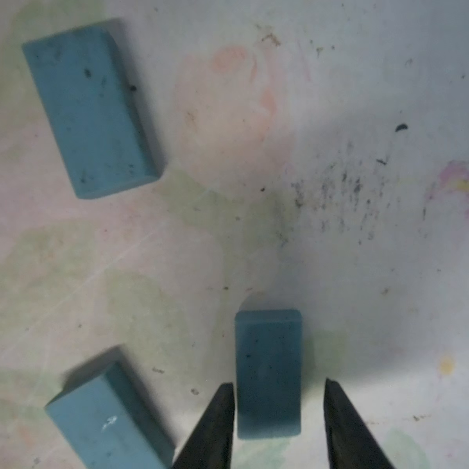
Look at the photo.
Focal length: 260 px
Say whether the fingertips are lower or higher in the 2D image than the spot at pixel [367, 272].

lower

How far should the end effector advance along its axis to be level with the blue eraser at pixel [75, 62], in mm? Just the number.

32

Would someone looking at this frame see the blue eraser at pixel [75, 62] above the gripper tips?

yes

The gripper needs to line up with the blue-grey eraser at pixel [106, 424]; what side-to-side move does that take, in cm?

6.1 to the left

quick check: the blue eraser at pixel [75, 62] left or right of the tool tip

left

